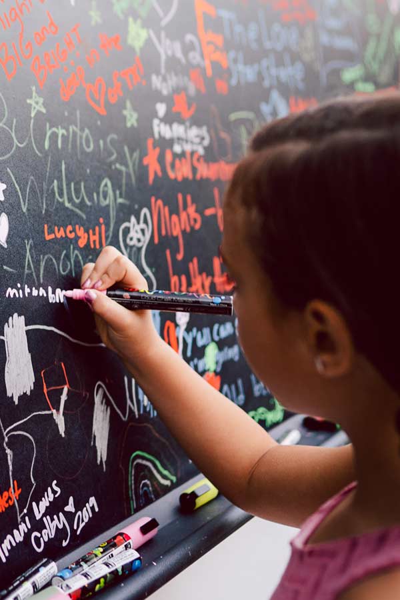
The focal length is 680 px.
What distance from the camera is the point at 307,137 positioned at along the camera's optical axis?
44 centimetres

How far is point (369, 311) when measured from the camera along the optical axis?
412mm

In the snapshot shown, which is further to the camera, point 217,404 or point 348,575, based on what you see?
point 217,404

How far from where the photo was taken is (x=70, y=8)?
76cm

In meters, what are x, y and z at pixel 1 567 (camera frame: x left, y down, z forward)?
(0.20, 0.27, 0.68)

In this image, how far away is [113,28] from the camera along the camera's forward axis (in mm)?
830

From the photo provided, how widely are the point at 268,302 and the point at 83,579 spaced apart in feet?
1.32

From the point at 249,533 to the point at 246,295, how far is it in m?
0.51

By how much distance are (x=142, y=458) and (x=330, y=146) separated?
56 centimetres

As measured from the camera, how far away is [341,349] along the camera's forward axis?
17.0 inches

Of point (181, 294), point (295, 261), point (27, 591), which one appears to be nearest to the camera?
point (295, 261)

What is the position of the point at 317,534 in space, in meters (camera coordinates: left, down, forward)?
(-0.09, 0.18, 0.53)

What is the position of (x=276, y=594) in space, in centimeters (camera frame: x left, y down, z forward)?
(-6, 23, 52)

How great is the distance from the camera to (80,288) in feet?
2.55

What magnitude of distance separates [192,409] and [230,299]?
0.14 metres

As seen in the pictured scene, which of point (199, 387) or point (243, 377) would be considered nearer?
point (199, 387)

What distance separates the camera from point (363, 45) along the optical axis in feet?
4.90

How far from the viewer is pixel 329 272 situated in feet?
1.36

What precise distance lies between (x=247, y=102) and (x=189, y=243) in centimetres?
30

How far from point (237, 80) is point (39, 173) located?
0.49 metres

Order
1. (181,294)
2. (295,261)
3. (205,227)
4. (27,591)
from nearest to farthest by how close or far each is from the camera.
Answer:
(295,261)
(27,591)
(181,294)
(205,227)

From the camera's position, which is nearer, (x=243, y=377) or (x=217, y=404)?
(x=217, y=404)

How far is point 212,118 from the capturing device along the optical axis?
1.03m
